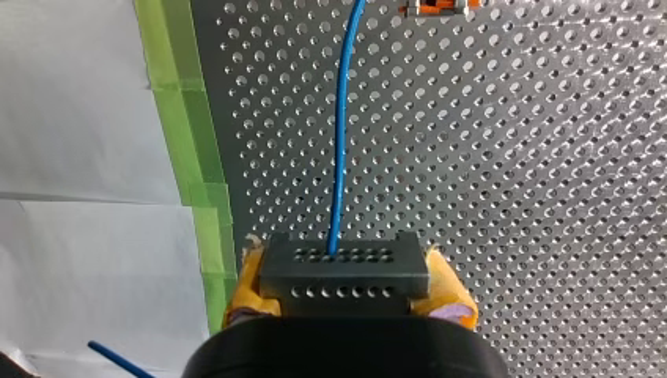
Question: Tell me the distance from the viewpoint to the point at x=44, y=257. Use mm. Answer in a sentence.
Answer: The image puts the point at x=44, y=257 at a depth of 549 millimetres.

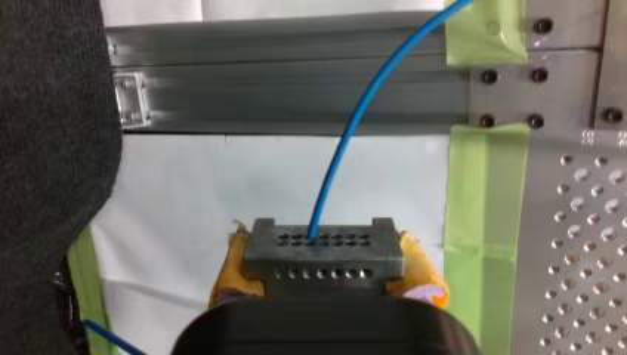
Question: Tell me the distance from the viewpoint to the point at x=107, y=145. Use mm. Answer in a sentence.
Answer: The image puts the point at x=107, y=145 at a depth of 410 millimetres.

